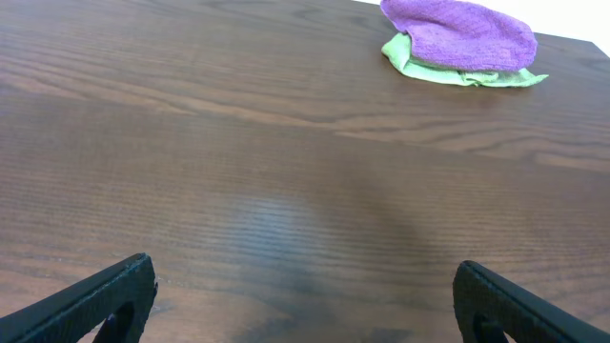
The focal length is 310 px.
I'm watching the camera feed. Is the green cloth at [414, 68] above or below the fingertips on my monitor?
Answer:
above
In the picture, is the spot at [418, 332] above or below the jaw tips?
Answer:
below
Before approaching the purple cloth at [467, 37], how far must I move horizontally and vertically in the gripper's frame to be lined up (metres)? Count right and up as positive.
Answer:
[+0.218, +0.062]
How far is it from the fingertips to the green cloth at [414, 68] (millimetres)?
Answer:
378
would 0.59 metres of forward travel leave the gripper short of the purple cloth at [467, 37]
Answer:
no
